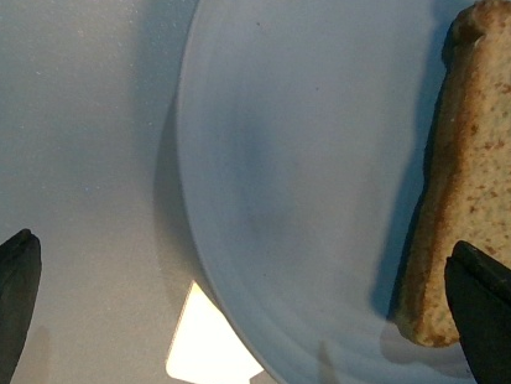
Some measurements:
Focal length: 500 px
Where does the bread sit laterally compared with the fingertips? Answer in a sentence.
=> The arm's lateral step to align the jaws with the bread is 8.8 centimeters right.
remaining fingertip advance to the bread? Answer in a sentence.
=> Along where the gripper points, the separation between its tips and the bread is 4.8 centimeters.
